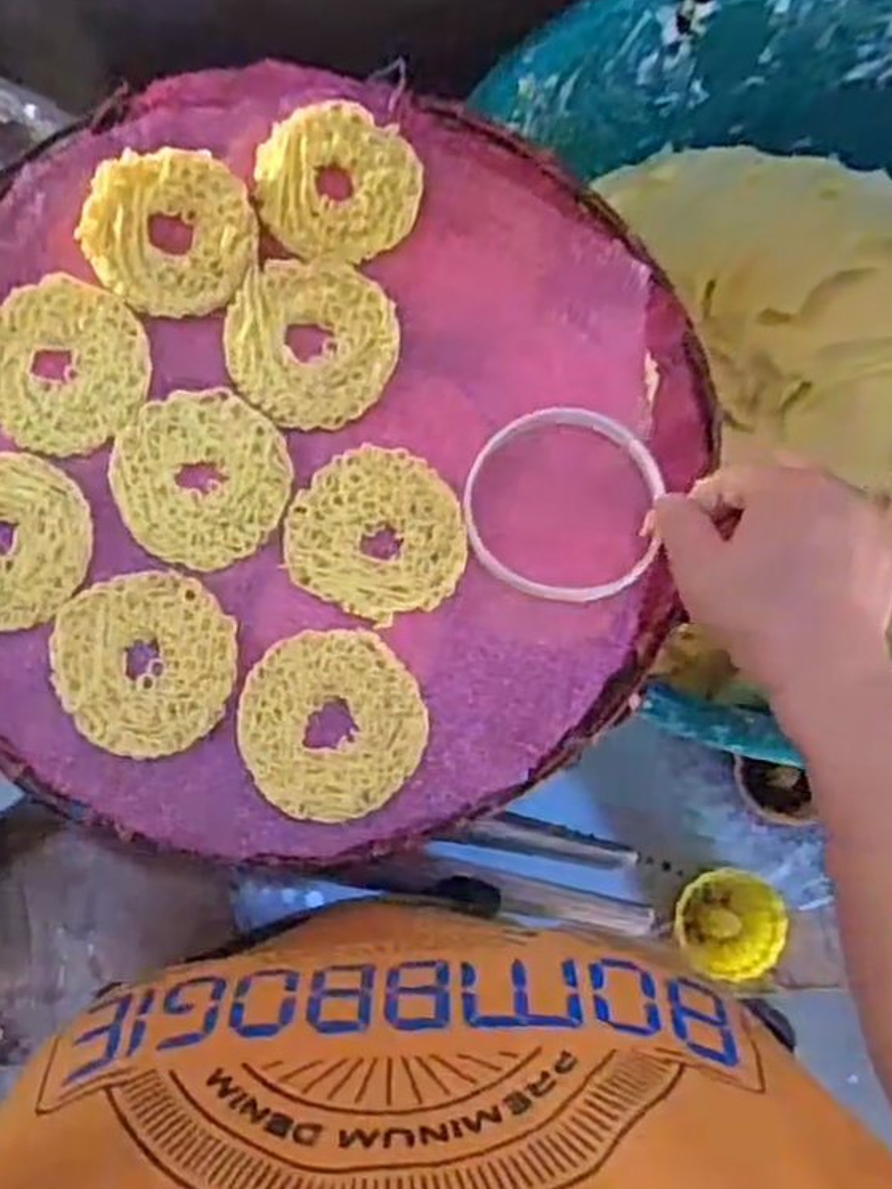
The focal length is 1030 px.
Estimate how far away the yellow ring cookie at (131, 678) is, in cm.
45.3
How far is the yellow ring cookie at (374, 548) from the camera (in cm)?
45.6
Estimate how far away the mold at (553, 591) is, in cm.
45.8
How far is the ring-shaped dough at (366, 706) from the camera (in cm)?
44.4
